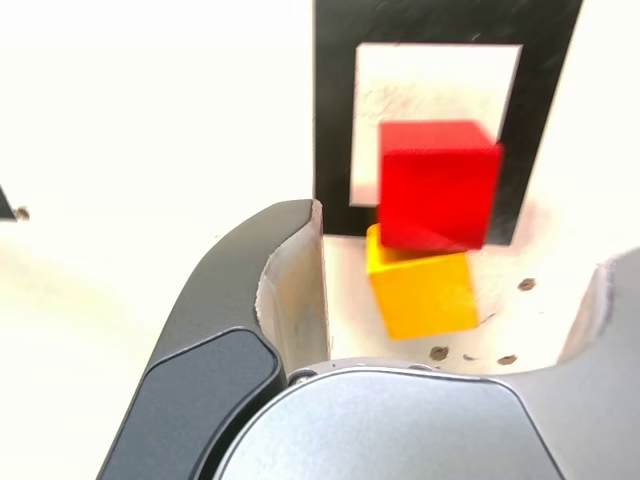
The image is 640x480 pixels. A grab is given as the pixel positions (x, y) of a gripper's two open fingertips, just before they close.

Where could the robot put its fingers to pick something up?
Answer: [[342, 225], [493, 219]]

